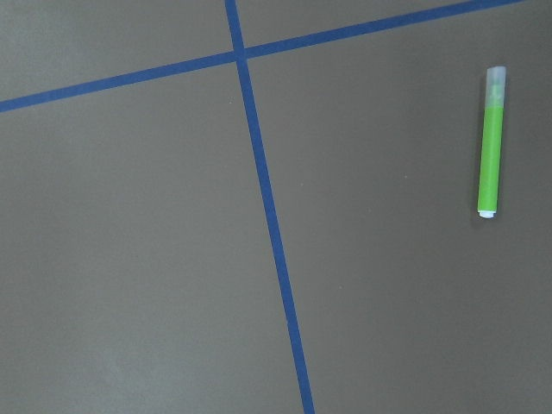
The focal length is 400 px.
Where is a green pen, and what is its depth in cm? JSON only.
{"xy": [489, 170], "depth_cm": 35.8}
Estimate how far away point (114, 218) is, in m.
0.389
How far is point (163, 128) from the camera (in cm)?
38.3
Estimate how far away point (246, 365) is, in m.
0.390
